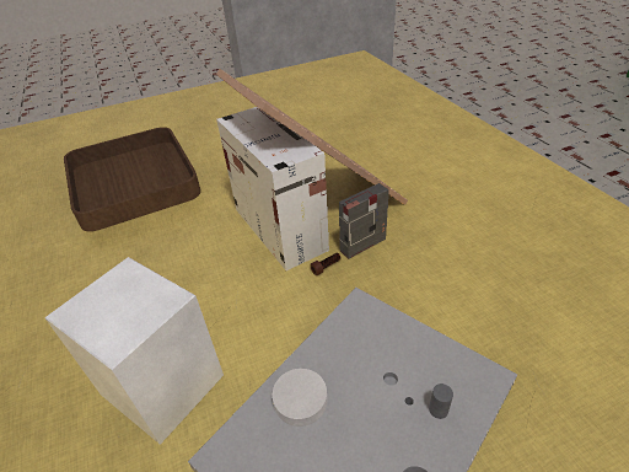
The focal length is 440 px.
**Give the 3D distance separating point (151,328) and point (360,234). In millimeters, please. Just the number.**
209

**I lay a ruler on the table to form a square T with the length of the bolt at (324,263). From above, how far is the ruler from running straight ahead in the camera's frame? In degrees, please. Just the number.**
35

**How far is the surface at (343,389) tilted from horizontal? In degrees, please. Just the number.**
0

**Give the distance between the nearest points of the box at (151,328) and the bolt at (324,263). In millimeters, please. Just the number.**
118

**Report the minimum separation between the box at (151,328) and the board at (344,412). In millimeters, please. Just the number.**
30

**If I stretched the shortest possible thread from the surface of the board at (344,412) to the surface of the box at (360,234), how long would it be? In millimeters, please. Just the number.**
46

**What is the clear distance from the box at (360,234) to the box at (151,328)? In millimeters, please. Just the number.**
153

